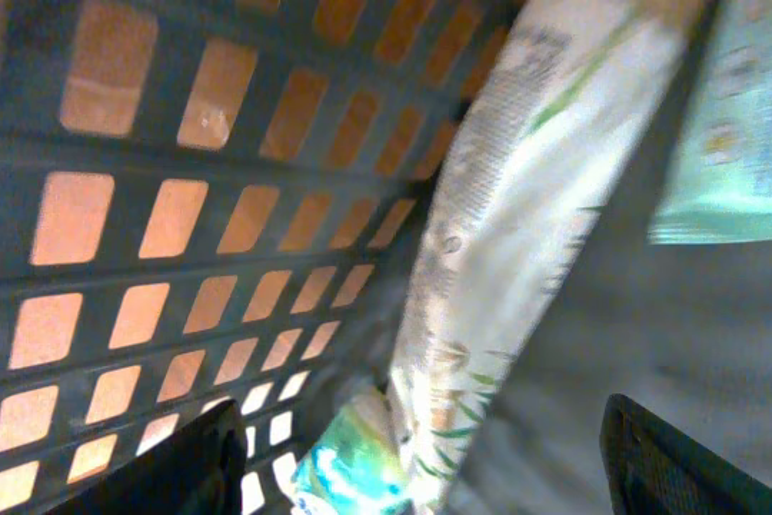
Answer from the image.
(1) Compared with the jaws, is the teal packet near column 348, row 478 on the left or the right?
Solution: Left.
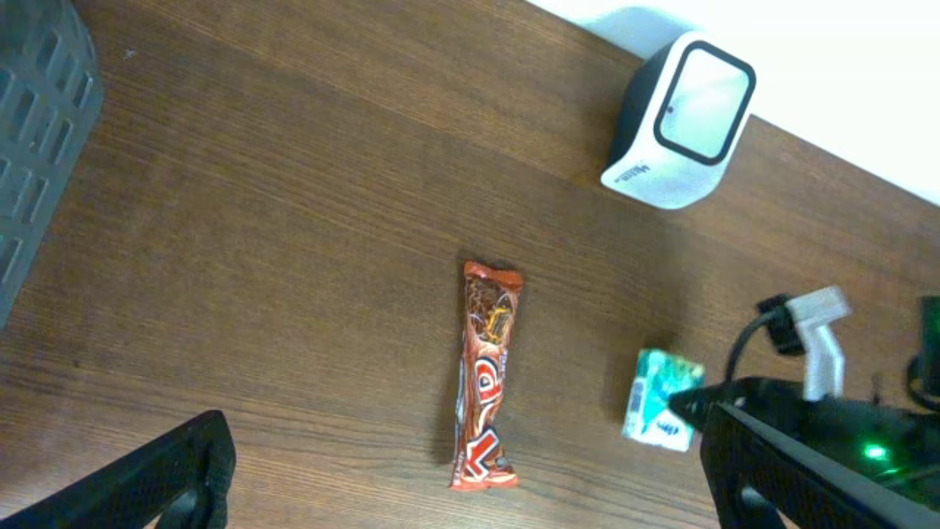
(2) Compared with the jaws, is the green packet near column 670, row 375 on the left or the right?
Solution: Right.
